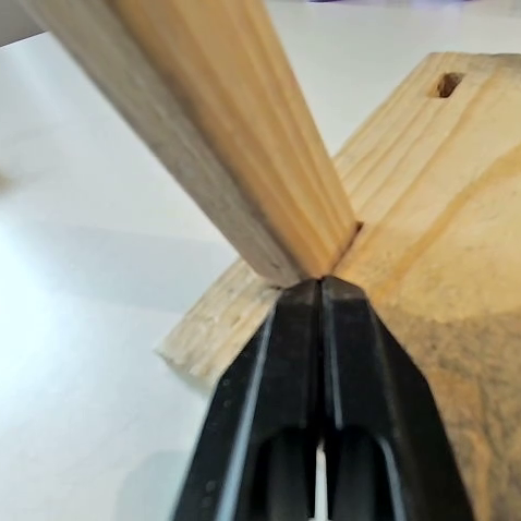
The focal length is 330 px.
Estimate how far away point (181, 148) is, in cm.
7.6
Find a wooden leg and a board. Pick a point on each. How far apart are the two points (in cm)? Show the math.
Wooden leg: pixel (280, 179), depth ≈ 8.9 cm
Board: pixel (498, 179), depth ≈ 12.4 cm
Offset in the image plane ≈ 7.9 cm
Depth offset = 12.4 − 8.9 = 3.5 cm
Straight-line distance = √(offset in the image plane² + depth offset²) = √(7.9² + 3.5²) = 8.6 cm
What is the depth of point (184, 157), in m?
0.08
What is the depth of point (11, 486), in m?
0.09
